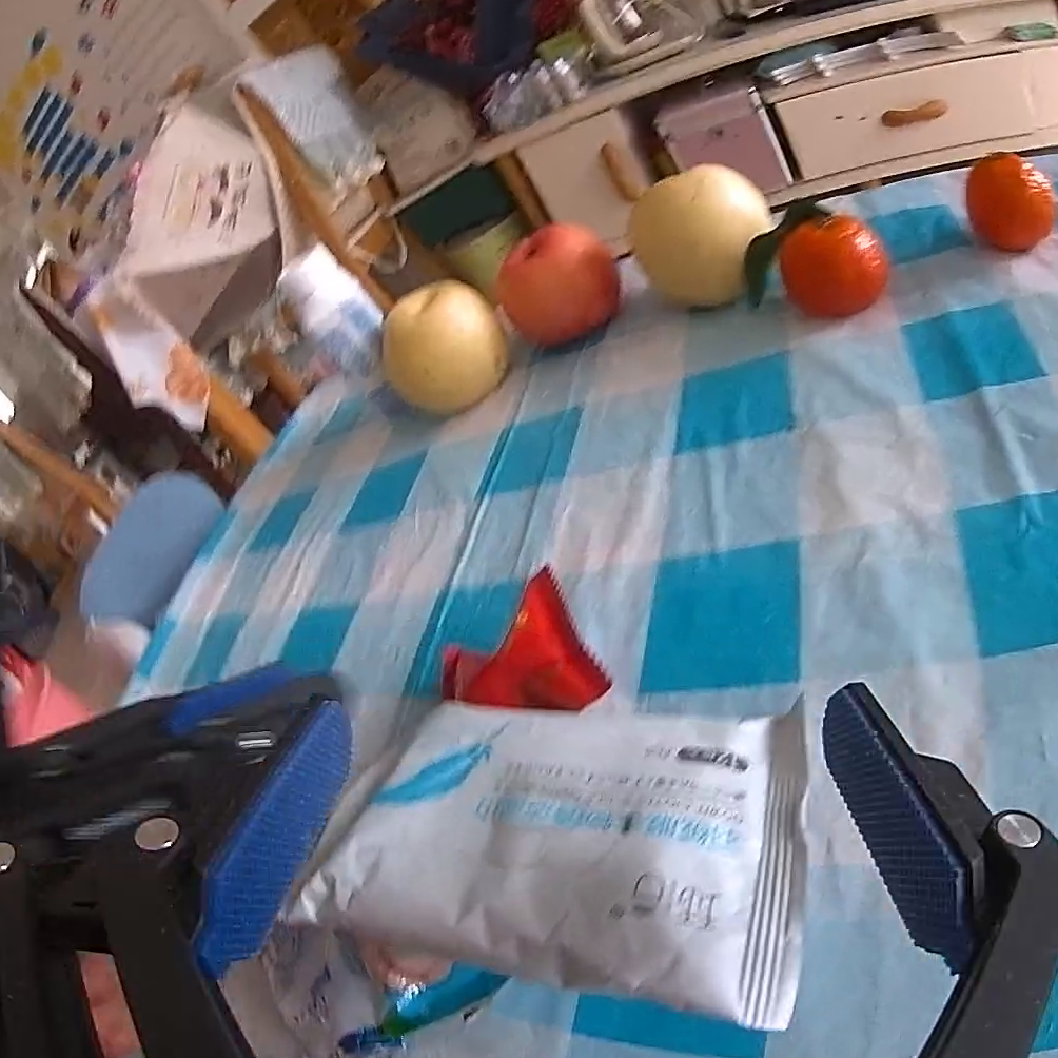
<question>What does the apple at (556, 282) measure across (millimeters)? Answer in a sentence.</question>
<answer>A grasp on the apple at (556, 282) requires a jaw opening of about 75 millimetres.</answer>
